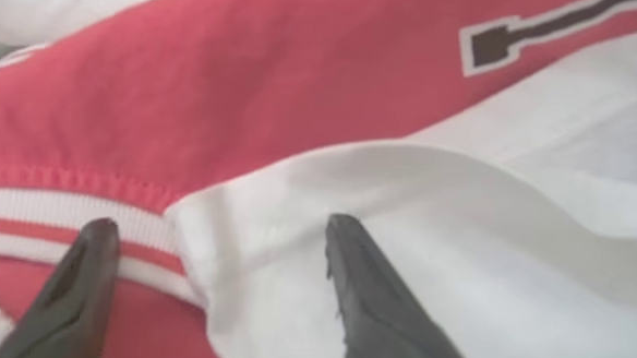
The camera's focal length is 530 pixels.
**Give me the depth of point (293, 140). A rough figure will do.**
~0.12 m

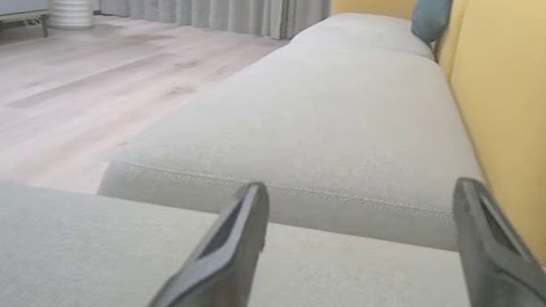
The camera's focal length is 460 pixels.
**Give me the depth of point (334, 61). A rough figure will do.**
~1.22 m

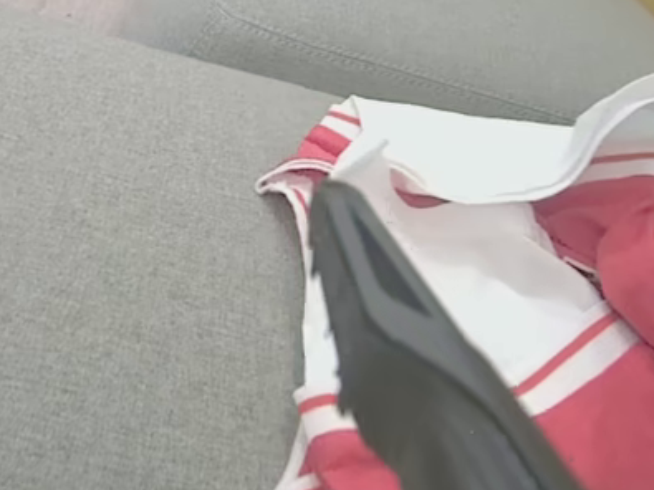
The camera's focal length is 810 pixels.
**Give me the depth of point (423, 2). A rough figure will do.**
~0.70 m

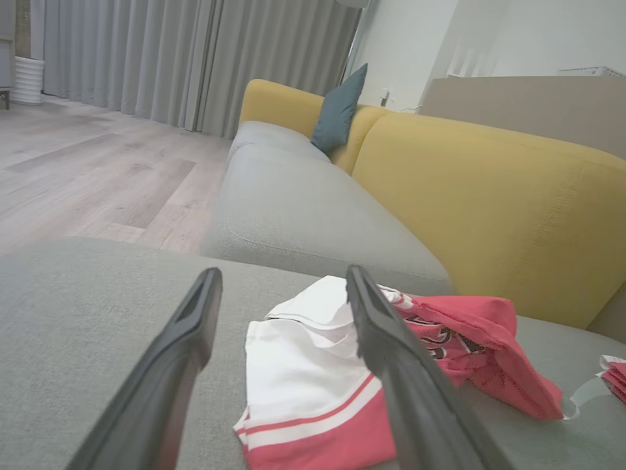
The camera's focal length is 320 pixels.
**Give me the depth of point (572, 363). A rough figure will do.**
~0.45 m

